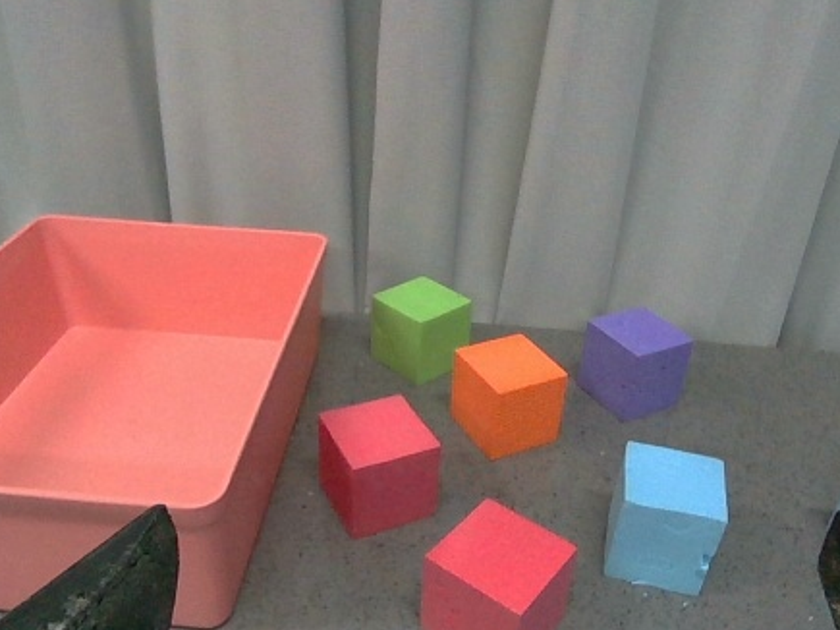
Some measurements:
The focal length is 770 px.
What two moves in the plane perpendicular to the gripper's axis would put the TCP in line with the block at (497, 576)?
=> right by 2.8 cm, down by 20.9 cm
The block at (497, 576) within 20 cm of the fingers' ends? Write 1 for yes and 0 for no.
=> 0
